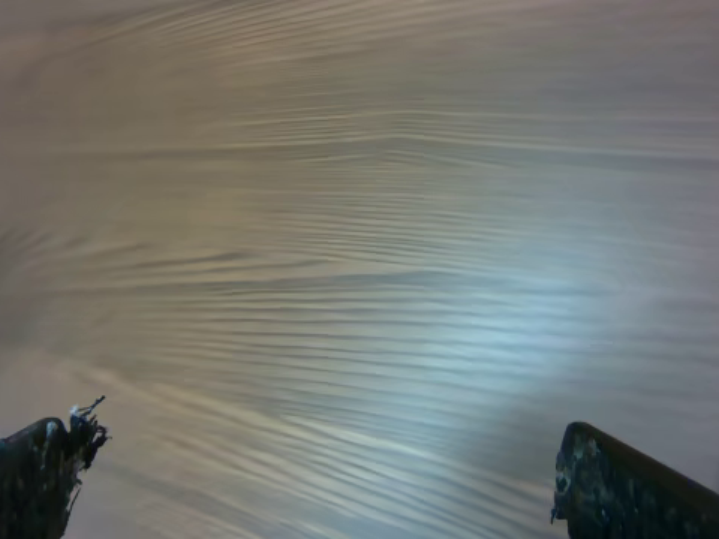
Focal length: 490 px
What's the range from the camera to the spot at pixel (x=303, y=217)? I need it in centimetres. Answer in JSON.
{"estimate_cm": 38.9}
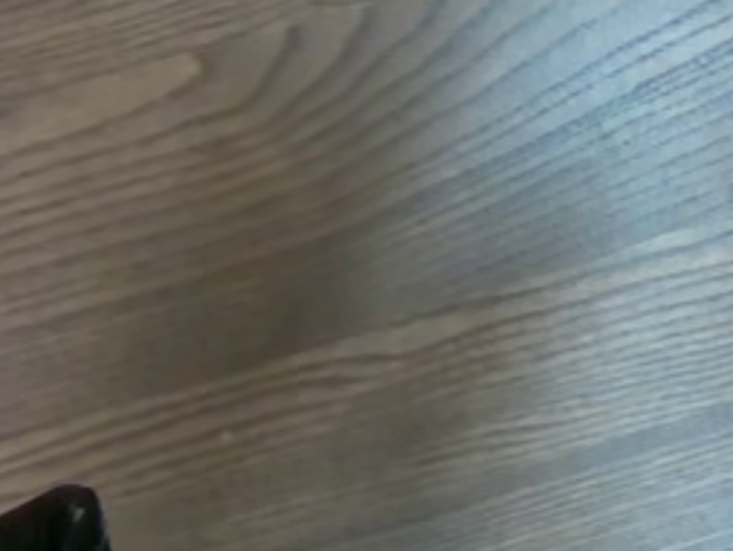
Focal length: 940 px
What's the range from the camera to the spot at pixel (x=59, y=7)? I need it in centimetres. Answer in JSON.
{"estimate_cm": 38.4}
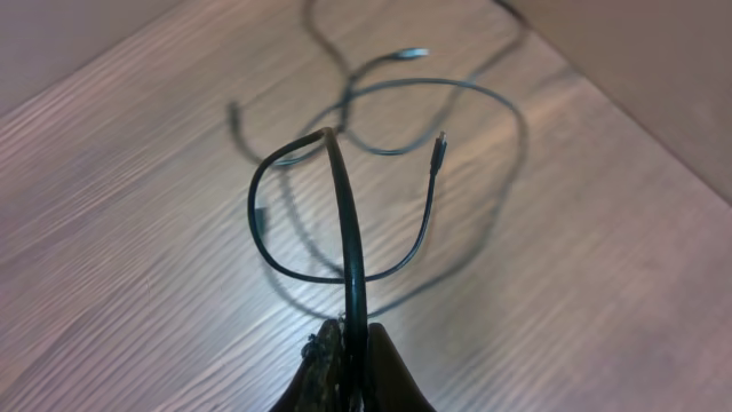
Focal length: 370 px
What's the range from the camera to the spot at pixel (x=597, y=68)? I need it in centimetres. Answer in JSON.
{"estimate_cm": 43.0}
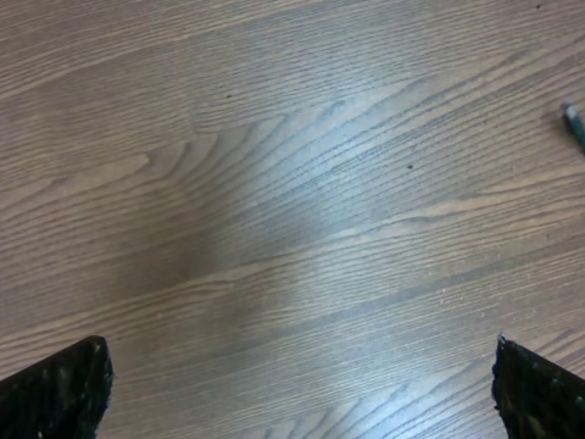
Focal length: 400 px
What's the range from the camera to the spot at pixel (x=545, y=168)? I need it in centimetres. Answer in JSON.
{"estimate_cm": 38.0}
